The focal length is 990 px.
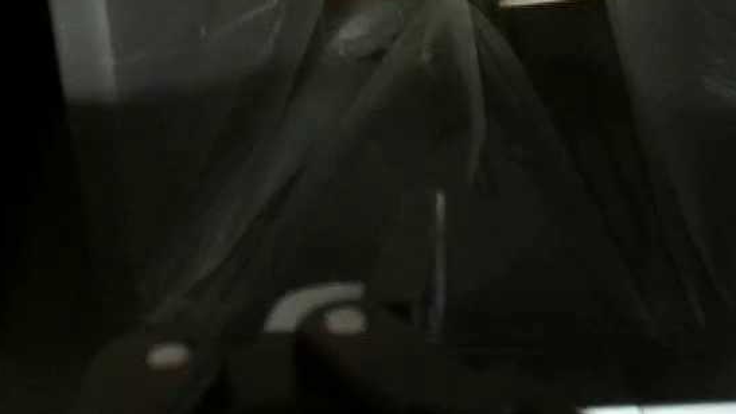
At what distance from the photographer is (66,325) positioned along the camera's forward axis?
0.60 m

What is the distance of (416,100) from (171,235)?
0.568 feet

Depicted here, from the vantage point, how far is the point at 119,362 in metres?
0.11

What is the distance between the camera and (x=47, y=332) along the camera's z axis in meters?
0.60

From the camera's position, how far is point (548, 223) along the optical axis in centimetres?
61.6

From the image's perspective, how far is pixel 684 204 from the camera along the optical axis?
592 mm

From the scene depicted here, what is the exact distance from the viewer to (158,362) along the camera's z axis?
0.360 feet

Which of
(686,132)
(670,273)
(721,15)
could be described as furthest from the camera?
(670,273)

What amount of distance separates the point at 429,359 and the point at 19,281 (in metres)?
0.54

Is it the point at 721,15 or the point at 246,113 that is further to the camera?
the point at 246,113

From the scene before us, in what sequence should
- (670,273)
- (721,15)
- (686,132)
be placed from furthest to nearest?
(670,273) → (686,132) → (721,15)

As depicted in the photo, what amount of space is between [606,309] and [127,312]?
282 mm

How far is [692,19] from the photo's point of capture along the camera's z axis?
0.52m

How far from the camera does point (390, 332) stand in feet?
0.38

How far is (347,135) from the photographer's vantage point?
25.00 inches

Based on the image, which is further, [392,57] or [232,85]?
[392,57]

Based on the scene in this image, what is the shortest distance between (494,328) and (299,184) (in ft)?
0.49

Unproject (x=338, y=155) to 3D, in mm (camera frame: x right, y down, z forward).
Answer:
(-17, -33, 631)

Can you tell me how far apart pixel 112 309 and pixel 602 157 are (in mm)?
311

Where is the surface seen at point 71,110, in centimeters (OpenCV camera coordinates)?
(-13.5, -4.6, 48.1)

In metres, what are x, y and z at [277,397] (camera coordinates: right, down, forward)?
(-0.010, 0.021, 0.115)

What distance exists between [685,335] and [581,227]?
9.3 cm

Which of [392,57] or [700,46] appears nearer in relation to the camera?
[700,46]
